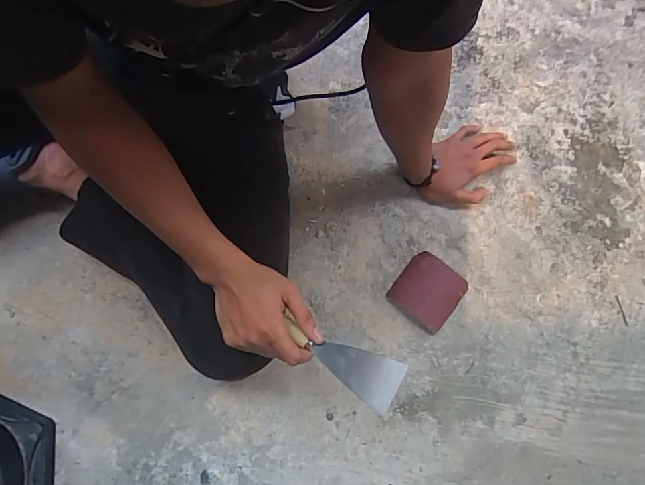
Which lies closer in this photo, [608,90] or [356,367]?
[356,367]

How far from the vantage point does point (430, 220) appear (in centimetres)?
68.3

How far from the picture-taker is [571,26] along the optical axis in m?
0.76

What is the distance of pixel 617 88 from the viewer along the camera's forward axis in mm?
728

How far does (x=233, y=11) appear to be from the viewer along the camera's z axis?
0.29 m

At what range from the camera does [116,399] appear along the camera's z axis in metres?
0.62

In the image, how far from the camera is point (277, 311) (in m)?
0.47

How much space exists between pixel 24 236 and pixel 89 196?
0.16 meters

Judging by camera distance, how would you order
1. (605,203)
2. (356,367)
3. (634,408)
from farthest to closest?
(605,203), (634,408), (356,367)

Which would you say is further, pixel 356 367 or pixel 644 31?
pixel 644 31

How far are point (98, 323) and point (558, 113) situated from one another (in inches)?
33.45

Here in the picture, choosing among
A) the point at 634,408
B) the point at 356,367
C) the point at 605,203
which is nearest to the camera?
the point at 356,367

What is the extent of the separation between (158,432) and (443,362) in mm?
440

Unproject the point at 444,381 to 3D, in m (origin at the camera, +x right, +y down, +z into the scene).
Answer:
(0.186, 0.212, 0.627)

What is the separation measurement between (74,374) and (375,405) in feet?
1.52

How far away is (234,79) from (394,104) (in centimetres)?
18.7

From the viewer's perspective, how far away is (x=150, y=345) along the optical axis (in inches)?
25.19

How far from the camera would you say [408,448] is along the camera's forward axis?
0.60 metres

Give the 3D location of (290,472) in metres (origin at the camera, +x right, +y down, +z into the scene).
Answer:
(-0.047, 0.334, 0.597)

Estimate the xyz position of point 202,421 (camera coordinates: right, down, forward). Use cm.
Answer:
(-17.9, 26.5, 61.1)

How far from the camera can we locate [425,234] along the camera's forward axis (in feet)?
2.22

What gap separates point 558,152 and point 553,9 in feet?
0.94

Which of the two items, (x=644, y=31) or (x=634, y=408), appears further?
(x=644, y=31)
